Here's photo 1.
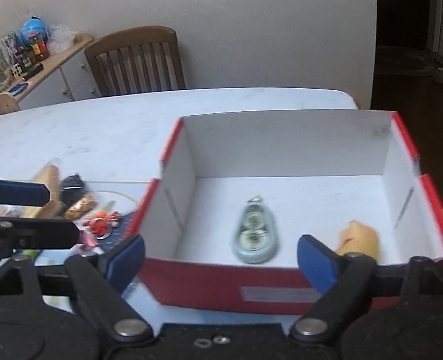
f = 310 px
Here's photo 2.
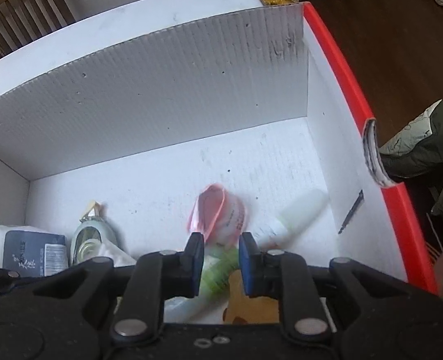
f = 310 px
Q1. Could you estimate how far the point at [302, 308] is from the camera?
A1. I'd say 0.064 metres.

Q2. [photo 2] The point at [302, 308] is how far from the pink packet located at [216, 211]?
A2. 0.122 metres or so.

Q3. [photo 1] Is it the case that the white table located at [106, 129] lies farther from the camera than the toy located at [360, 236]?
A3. yes

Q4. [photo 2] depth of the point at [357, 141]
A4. Close to 0.112 metres.

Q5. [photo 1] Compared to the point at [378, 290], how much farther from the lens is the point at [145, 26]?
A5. The gap is 1.041 metres.

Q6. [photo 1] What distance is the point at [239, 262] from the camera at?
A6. Depth: 0.331 metres.

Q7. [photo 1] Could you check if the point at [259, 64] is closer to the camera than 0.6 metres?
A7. no

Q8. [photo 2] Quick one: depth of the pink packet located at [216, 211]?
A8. It's roughly 0.183 metres from the lens.

